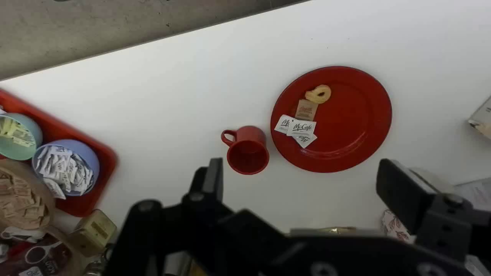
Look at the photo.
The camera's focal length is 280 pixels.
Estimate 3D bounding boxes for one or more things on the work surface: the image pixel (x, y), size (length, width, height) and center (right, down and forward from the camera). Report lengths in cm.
1. red plate: [356, 120]; [25.0, 24.7, 1.6]; [18.7, -3.4, 62.9] cm

